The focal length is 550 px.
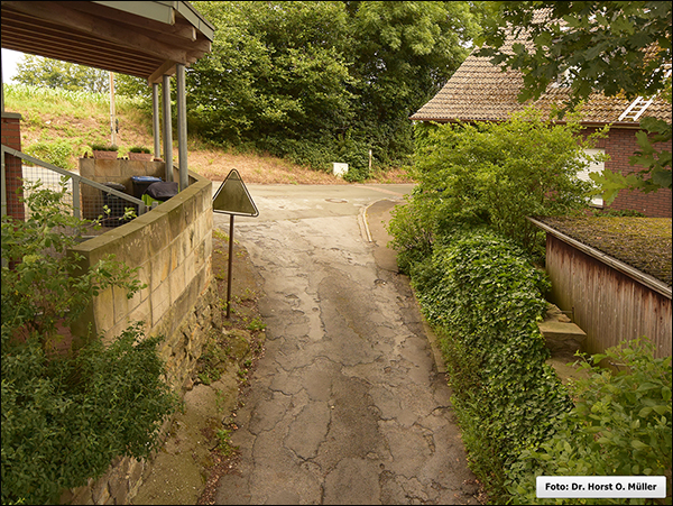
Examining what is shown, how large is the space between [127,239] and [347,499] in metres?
3.59

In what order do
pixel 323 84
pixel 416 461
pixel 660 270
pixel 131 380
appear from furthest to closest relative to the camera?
pixel 323 84 > pixel 416 461 > pixel 660 270 > pixel 131 380

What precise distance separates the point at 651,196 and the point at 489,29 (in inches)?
395

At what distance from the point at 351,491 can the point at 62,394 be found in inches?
132

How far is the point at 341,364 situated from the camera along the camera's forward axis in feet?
29.3

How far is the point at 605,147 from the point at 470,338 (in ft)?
28.1

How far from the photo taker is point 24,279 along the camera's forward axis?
404cm

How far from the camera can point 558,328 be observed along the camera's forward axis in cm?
749

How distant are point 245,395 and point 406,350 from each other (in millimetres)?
3106

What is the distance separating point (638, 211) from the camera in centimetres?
1338

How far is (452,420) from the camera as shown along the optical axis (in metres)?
7.77

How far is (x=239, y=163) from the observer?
2450 cm

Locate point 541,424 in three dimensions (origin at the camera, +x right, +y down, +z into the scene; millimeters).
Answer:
(2394, 2007, 6383)

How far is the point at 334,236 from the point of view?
14.8 metres

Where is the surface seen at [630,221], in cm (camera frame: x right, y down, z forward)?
(485, -52, 898)

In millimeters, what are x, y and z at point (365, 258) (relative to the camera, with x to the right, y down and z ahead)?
(710, 139, 13539)

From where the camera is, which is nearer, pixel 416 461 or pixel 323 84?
pixel 416 461

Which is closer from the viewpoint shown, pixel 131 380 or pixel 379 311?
pixel 131 380

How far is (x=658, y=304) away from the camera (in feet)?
19.6

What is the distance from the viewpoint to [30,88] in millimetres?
25250

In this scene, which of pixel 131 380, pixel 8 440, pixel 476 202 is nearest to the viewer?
pixel 8 440

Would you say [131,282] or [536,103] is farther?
[536,103]

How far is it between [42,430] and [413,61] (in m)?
31.1
